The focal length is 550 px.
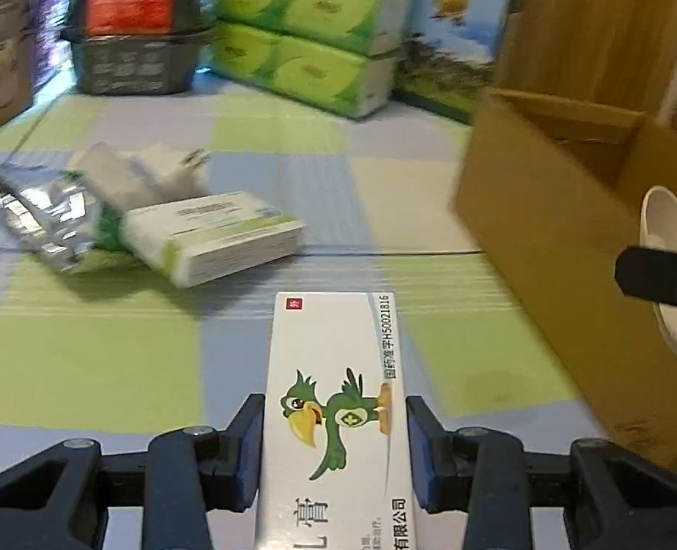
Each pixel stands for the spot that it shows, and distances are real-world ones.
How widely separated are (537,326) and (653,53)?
2.807 ft

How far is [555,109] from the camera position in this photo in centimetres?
47.8

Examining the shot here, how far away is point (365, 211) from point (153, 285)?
0.214 meters

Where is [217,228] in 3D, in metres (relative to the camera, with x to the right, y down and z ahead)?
(-0.084, -0.032, 0.376)

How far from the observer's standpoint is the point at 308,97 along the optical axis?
0.680 meters

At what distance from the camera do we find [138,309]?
1.190 feet

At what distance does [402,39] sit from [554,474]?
68.0 cm

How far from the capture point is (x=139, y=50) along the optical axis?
0.602 m

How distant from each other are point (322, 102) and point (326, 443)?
60.0 cm

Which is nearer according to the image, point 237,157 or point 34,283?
point 34,283

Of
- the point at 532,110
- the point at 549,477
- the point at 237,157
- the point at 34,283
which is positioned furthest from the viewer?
the point at 237,157

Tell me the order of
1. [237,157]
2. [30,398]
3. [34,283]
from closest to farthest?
[30,398] < [34,283] < [237,157]

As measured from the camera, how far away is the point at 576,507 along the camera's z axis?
0.273 feet

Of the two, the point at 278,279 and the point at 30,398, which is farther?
the point at 278,279

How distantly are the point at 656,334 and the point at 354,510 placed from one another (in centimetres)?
23.7

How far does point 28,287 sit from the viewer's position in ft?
1.175

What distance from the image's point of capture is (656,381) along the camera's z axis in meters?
0.277

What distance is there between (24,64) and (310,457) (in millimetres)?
631

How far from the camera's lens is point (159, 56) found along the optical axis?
61.6cm

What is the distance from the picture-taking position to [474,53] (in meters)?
0.665

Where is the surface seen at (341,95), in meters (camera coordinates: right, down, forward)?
(0.003, -0.223, 0.655)

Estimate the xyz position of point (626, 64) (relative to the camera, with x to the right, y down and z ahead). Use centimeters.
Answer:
(56.5, -41.2, 90.9)
